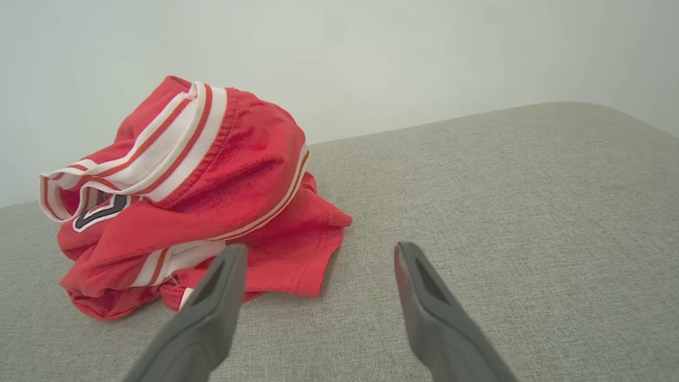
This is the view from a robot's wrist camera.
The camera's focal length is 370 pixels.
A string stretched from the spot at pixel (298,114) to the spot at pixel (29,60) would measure 431mm.
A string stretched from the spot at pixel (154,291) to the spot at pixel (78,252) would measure 60mm.
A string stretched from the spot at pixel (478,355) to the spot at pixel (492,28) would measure 612mm.
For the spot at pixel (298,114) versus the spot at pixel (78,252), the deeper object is the spot at pixel (298,114).
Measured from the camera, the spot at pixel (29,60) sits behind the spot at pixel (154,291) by 356mm.
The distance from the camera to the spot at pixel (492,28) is 582mm.
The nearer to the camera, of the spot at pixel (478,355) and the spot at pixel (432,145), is the spot at pixel (478,355).
